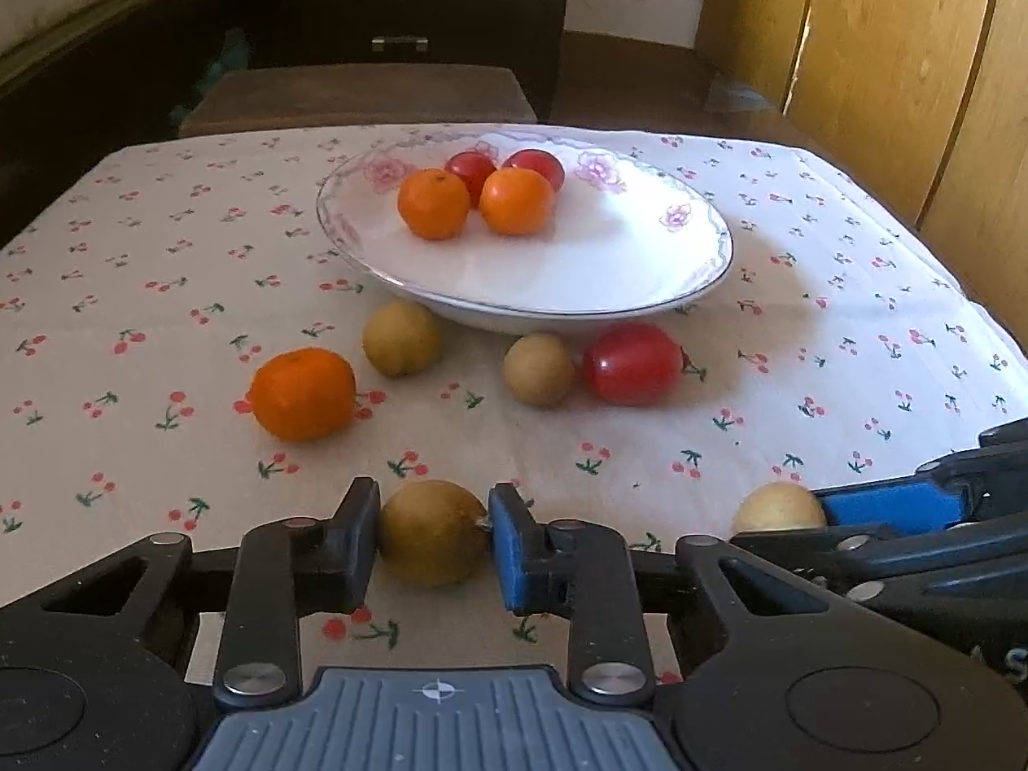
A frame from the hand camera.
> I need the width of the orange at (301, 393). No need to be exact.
3 cm
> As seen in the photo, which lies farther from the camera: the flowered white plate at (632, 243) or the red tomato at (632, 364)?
The flowered white plate
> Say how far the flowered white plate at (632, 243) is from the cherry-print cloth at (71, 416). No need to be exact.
26 cm
